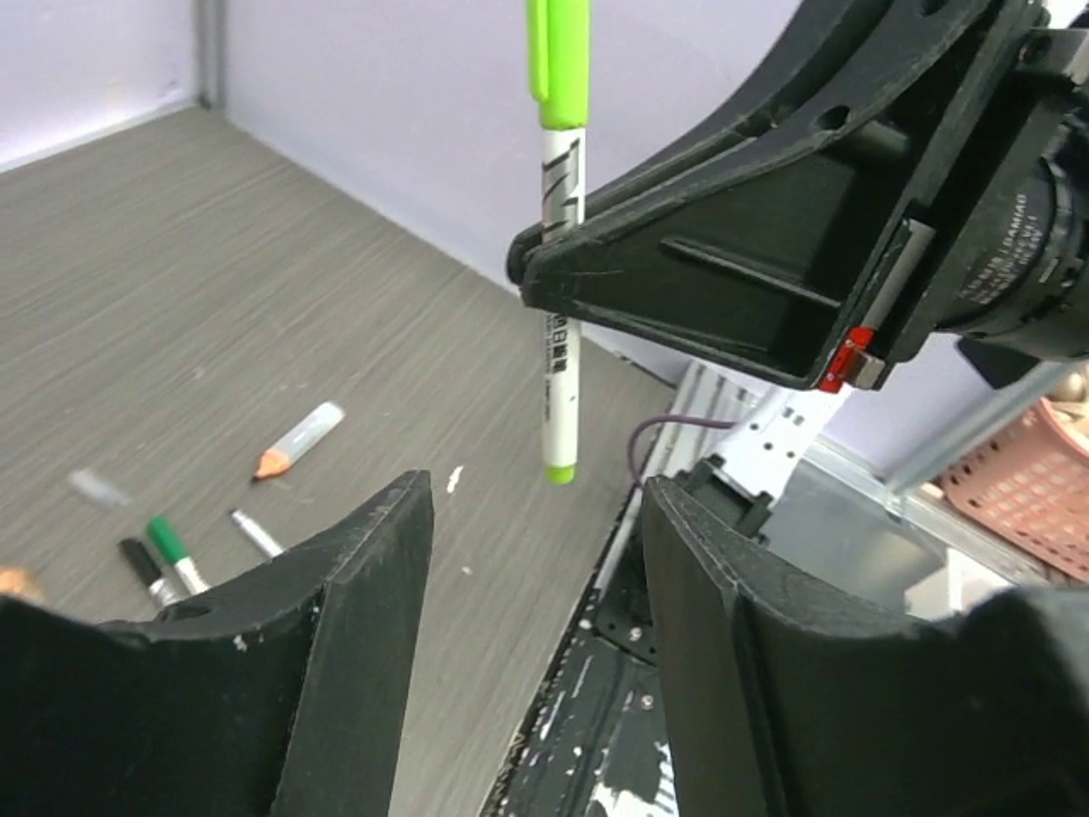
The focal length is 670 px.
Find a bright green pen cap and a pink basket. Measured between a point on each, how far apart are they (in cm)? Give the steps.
Bright green pen cap: at (557, 63), depth ≈ 14.2 cm
Pink basket: at (1023, 484), depth ≈ 77.5 cm
Offset in the image plane ≈ 58.2 cm
Depth offset = 77.5 - 14.2 = 63.3 cm
Distance = sqrt(offset in the image plane^2 + depth offset^2) = sqrt(58.2^2 + 63.3^2) = 86.0 cm
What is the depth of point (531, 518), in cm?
62.0
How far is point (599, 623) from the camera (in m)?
0.569
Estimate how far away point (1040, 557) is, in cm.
83.6
